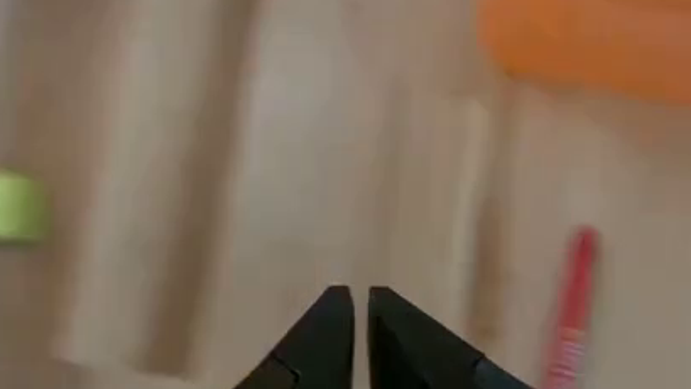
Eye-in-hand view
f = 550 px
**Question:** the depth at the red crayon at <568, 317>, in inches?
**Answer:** approx. 7.9 inches

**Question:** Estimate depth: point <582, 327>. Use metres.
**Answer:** approx. 0.201 metres

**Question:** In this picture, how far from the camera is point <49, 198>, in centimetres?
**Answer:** approx. 17.7 centimetres

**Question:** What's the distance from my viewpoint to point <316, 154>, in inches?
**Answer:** approx. 7.6 inches

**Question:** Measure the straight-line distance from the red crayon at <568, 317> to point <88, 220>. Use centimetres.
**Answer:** approx. 17.2 centimetres

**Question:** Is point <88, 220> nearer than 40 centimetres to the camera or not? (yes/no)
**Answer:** yes

